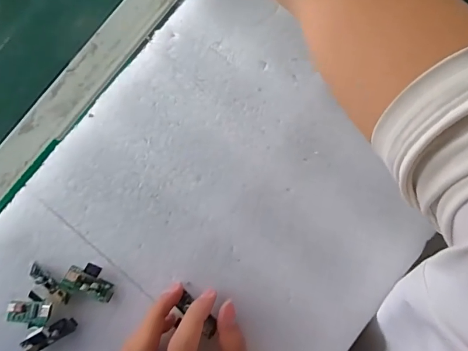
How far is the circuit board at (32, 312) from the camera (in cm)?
28.4
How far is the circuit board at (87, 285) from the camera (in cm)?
28.9
